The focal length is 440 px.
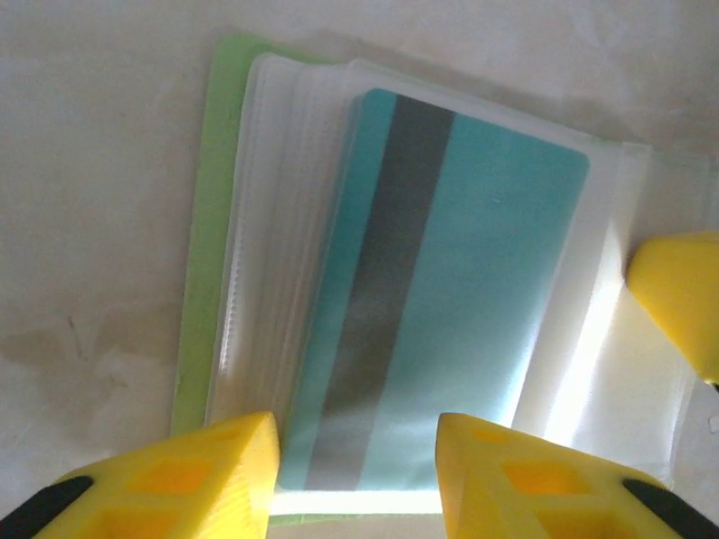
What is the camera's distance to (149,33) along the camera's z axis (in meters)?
0.077

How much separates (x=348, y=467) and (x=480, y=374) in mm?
39

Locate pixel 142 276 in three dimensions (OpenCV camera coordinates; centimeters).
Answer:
(-4.1, 0.1, 8.5)

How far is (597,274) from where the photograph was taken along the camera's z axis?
12.2cm

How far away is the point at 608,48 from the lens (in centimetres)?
10.8

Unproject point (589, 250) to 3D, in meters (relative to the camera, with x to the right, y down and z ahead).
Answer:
(0.065, -0.006, 0.120)

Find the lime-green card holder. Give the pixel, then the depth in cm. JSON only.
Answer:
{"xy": [202, 281], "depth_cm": 8.9}

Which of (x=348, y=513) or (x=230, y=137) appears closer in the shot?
(x=230, y=137)

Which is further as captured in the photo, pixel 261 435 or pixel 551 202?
pixel 551 202

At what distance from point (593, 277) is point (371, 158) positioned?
0.076 meters

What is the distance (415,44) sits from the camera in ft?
0.303

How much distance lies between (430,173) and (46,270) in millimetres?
76

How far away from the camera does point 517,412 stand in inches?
4.86

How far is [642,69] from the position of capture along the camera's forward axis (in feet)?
0.369

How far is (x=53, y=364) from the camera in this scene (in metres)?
0.083

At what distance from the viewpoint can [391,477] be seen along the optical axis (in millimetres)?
108

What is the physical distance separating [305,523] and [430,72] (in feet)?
0.362

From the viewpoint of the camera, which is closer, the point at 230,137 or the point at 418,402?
the point at 230,137

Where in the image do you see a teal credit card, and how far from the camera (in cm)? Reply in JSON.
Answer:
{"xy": [472, 281], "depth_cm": 10.2}
